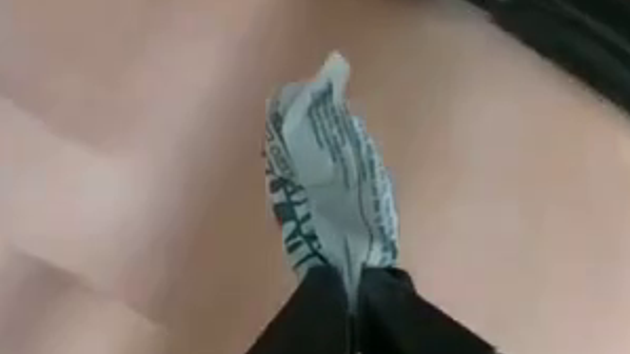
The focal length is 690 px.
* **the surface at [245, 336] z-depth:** 21.0 cm
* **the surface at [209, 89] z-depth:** 24.6 cm
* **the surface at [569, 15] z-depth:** 34.9 cm
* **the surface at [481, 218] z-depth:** 27.4 cm
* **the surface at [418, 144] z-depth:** 27.8 cm
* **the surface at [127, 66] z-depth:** 23.6 cm
